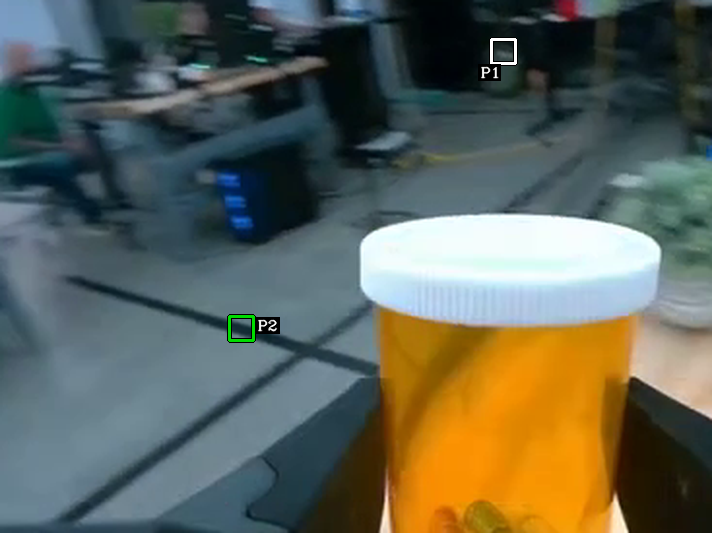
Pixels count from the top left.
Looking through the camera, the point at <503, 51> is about 5.12 m away.
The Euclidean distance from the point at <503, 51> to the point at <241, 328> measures 3.53 m.
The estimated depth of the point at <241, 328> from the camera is 2.80 m.
